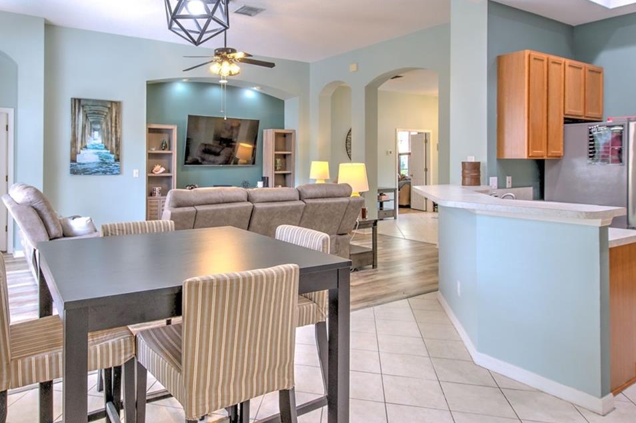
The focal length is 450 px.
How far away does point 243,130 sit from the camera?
8.80 metres

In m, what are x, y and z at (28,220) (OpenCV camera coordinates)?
(-2.22, 0.07, 3.13)

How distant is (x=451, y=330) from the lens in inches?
141

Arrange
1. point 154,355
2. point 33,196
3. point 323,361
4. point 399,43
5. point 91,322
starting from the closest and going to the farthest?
point 91,322
point 154,355
point 323,361
point 33,196
point 399,43

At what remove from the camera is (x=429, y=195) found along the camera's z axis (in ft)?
12.1

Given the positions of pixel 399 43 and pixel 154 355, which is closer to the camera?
pixel 154 355

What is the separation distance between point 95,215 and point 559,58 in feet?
19.2

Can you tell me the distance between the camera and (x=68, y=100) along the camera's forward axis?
5624mm

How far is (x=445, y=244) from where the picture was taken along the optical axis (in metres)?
4.15

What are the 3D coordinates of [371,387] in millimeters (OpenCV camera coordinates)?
(268, 964, 2632)

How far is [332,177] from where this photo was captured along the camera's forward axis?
28.0ft

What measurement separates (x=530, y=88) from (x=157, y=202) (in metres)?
5.60

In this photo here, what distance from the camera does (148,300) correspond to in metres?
1.28

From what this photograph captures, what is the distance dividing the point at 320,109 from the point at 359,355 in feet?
19.9

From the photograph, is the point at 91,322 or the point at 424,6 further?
the point at 424,6

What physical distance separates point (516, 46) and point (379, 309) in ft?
9.71

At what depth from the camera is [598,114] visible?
5.22m

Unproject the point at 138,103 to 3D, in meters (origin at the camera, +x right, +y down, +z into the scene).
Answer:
(-2.68, -1.61, 6.25)

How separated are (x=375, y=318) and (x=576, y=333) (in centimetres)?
142

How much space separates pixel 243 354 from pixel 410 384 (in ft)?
5.23

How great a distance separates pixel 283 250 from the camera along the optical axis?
192 cm

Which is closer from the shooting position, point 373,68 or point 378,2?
point 378,2

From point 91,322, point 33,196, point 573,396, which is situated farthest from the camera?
point 33,196
